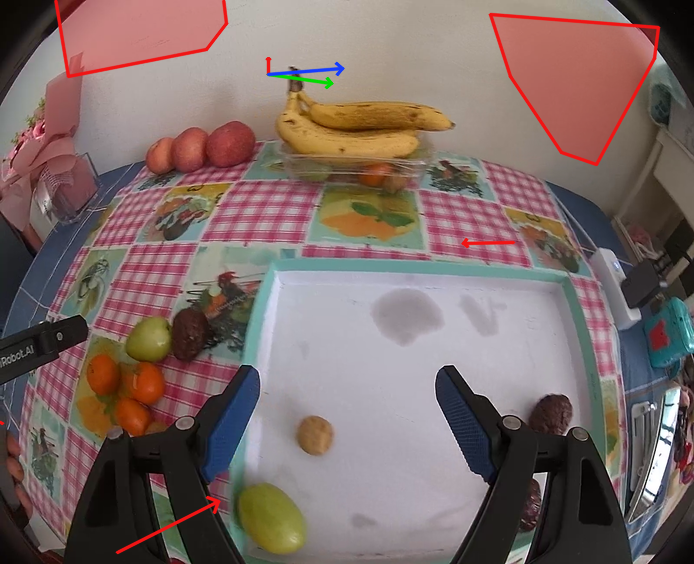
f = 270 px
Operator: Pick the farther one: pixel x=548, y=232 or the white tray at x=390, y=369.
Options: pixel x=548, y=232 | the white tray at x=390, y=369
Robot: pixel x=548, y=232
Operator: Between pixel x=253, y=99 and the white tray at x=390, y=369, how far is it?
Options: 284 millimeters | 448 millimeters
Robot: 448 millimeters
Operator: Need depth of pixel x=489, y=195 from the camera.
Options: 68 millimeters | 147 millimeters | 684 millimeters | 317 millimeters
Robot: 317 millimeters
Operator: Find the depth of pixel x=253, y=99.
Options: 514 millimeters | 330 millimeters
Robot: 330 millimeters
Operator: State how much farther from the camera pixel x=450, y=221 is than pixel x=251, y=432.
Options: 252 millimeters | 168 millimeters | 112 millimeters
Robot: 112 millimeters
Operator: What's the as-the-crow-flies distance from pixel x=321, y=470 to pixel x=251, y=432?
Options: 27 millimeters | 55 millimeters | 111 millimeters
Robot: 55 millimeters
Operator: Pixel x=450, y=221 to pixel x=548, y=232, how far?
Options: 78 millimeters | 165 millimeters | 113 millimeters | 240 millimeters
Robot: 165 millimeters
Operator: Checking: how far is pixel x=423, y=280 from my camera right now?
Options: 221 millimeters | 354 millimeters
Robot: 221 millimeters
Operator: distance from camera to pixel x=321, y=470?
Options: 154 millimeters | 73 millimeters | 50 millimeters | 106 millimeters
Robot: 154 millimeters
